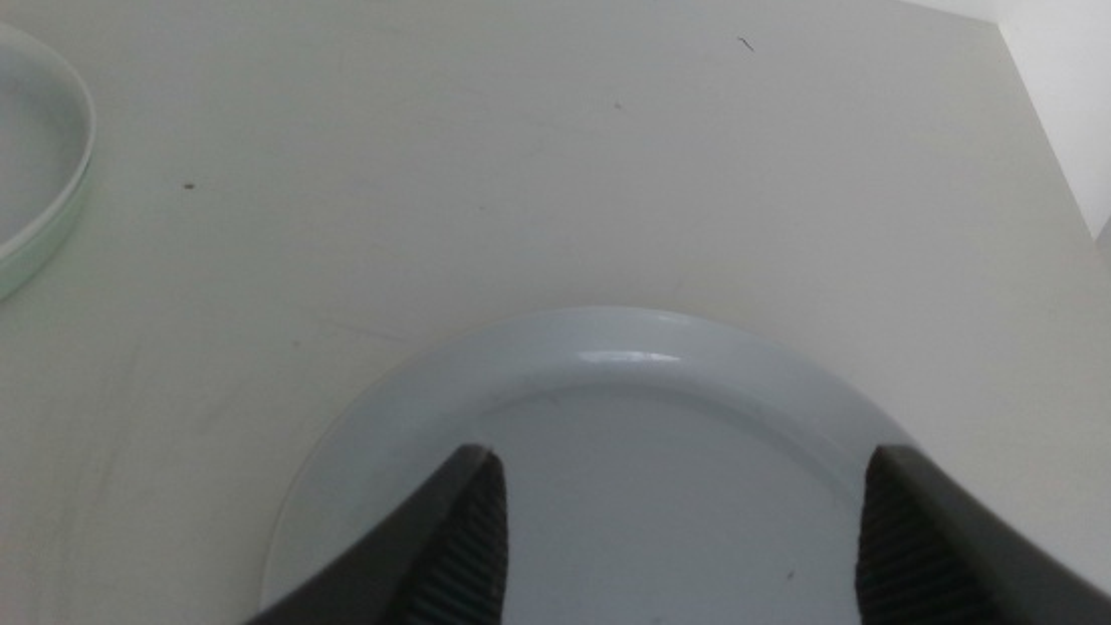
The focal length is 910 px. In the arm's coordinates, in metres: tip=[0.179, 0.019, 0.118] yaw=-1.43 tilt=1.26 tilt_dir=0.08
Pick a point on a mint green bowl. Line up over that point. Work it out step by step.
Mint green bowl: at (41, 173)
Spot straight below the gripper: below the picture
Gap right in the picture ≈ -0.202 m
Gap up in the picture ≈ 0.194 m
Picture right, in the arm's axes = (cos(yaw), sin(yaw)) = (cos(-1.43), sin(-1.43)) = (0.140, -0.990)
Picture up, in the arm's axes = (-sin(yaw), cos(yaw)) = (0.990, 0.140)
Move = gap right × picture right + gap up × picture up = -0.202 × (0.140, -0.990) + 0.194 × (0.990, 0.140) = (0.164, 0.227) m
New position = tip + move = (0.179, 0.019) + (0.164, 0.227) = (0.343, 0.246) m
Length of the move = √(0.164² + 0.227²) = 0.280 m
Lined up to begin with (within 0.02 m)? 0.280 ≥ 0.02, so no
